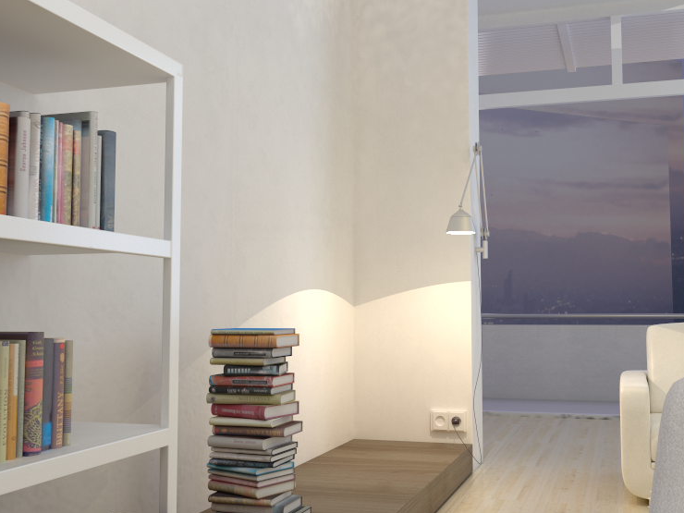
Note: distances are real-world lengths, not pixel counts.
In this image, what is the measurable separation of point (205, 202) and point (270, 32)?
1.06 m

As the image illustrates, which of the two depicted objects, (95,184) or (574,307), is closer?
(95,184)

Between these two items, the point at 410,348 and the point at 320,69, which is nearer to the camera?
the point at 320,69

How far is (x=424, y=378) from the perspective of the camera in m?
4.74

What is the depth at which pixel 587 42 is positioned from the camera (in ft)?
25.6

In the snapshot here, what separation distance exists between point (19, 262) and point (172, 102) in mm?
605

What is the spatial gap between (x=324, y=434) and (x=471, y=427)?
86cm

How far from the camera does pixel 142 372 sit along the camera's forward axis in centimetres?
277

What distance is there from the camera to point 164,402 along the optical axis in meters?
2.06

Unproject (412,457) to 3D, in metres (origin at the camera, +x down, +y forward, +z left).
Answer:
(1.04, 4.23, -0.37)

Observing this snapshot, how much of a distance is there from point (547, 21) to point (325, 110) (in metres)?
3.52

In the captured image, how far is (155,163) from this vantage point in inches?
113

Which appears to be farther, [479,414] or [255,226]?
[479,414]

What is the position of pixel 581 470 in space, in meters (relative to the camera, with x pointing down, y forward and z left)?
(1.23, 4.65, -1.37)

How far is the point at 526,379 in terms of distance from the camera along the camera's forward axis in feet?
26.8

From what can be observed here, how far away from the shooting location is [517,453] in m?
5.25

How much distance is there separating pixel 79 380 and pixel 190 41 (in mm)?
1370

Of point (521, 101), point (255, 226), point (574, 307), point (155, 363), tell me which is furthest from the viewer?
point (574, 307)

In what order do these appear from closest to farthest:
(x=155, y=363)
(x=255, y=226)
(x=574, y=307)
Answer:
(x=155, y=363), (x=255, y=226), (x=574, y=307)

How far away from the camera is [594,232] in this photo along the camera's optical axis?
1281 centimetres

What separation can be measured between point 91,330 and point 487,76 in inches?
438

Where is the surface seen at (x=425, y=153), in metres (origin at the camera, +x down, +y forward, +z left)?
(-0.61, 4.83, -0.50)

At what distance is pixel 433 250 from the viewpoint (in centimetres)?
477
